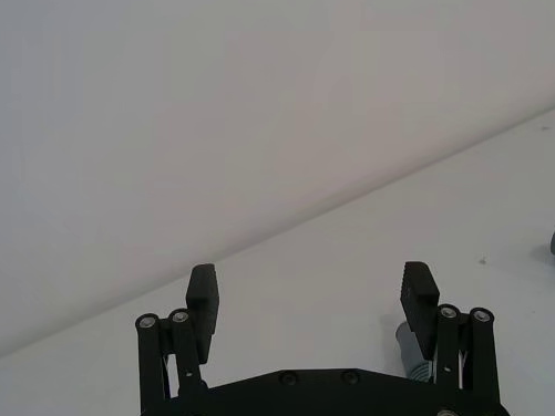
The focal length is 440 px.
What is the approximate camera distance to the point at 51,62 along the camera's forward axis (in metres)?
0.30

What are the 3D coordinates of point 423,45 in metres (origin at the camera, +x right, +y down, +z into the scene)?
(0.154, -0.171, 0.460)

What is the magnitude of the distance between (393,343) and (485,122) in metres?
0.39

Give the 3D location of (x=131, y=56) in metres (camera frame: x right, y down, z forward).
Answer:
(-0.105, -0.108, 0.321)

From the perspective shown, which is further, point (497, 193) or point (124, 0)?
point (497, 193)

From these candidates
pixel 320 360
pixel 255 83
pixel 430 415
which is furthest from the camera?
pixel 255 83

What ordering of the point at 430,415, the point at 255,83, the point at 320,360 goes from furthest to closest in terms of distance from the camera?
the point at 255,83
the point at 320,360
the point at 430,415

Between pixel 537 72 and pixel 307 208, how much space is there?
36.8 cm

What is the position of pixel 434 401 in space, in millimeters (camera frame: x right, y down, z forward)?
(37, 46, 99)

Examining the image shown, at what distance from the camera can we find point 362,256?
0.36m

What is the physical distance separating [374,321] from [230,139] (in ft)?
0.64

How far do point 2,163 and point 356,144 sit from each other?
12.34 inches

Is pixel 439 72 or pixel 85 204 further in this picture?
pixel 439 72

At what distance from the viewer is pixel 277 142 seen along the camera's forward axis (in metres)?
0.41

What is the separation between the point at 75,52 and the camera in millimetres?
303

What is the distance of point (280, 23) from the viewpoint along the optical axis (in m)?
0.37

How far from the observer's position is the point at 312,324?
0.30 meters

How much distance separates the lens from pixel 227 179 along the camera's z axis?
39.6cm

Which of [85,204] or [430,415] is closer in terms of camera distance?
[430,415]

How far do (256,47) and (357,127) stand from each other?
141mm

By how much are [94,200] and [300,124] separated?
0.633 ft

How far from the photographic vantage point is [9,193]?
31.6 centimetres

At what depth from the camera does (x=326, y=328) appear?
29.5 cm
